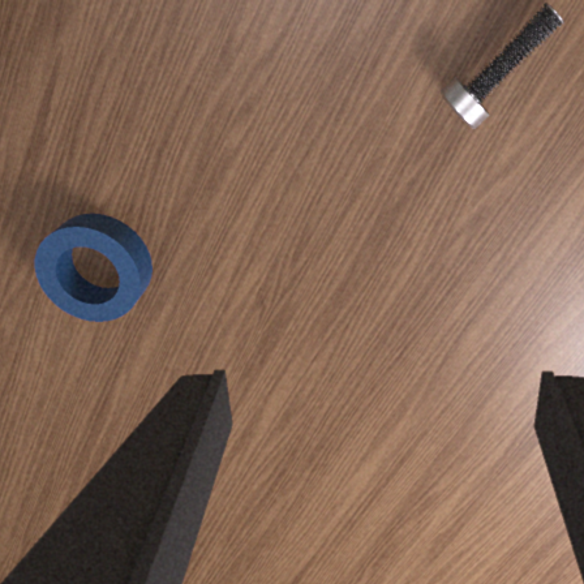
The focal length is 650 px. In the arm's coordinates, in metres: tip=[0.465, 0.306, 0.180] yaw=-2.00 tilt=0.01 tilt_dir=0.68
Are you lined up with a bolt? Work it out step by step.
Bolt: at (499, 67)
Spot straight below the gripper: (388, 99)
Gap right in the picture ≈ 0.047 m
Gap up in the picture ≈ 0.016 m
Picture right, in the arm's axes = (cos(yaw), sin(yaw)) = (cos(-2.00), sin(-2.00)) = (-0.416, -0.909)
Picture up, in the arm's axes = (-sin(yaw), cos(yaw)) = (0.909, -0.416)
Move = gap right · picture right + gap up · picture up = 0.047 · (-0.416, -0.909) + 0.016 · (0.909, -0.416) = (-0.005, -0.049) m
New position = tip + move = (0.465, 0.306) + (-0.005, -0.049) = (0.460, 0.257) m
Distance to move = √((-0.005)² + (-0.049)²) = 0.049 m
Lined up (within 0.02 m)? 0.049 ≥ 0.02, so no
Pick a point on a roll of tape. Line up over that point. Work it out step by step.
Roll of tape: at (77, 287)
Spot straight below the gripper: (388, 99)
Gap right in the picture ≈ -0.162 m
Gap up in the picture ≈ -0.094 m
Picture right, in the arm's axes = (cos(yaw), sin(yaw)) = (cos(-2.00), sin(-2.00)) = (-0.416, -0.909)
Picture up, in the arm's axes = (-sin(yaw), cos(yaw)) = (0.909, -0.416)
Move = gap right · picture right + gap up · picture up = -0.162 · (-0.416, -0.909) + (-0.094) · (0.909, -0.416) = (-0.018, 0.186) m
New position = tip + move = (0.465, 0.306) + (-0.018, 0.186) = (0.447, 0.492) m
Distance to move = √((-0.018)² + 0.186²) = 0.187 m
Already lined up (within 0.02 m)? 0.187 ≥ 0.02, so no
